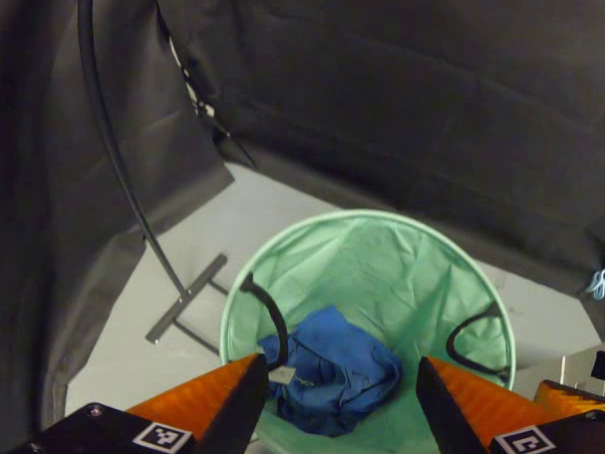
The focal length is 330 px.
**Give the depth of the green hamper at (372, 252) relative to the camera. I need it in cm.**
43.4

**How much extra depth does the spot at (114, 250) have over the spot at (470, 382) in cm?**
62.4

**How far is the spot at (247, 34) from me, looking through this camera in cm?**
62.2

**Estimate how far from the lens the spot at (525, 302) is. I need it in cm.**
76.8

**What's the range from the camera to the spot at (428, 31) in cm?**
47.7

